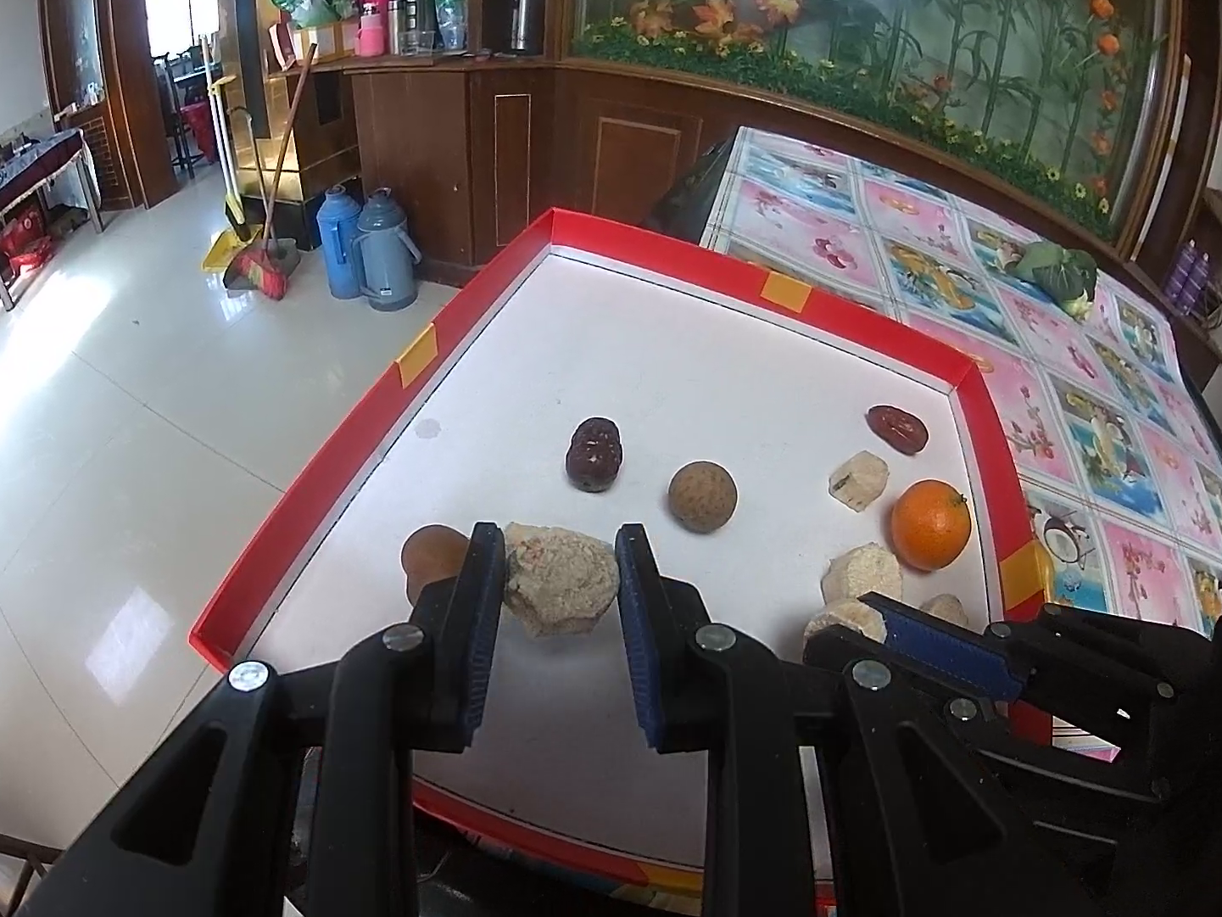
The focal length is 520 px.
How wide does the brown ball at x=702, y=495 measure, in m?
The brown ball at x=702, y=495: about 0.023 metres.
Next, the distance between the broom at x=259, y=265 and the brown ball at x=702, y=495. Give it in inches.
Around 74.2 inches, point to point.
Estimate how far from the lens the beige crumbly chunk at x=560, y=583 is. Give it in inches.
About 4.4 inches from the camera.
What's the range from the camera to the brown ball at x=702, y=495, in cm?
Maybe 15.8 centimetres.
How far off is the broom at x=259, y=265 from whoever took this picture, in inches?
62.6 inches from the camera.
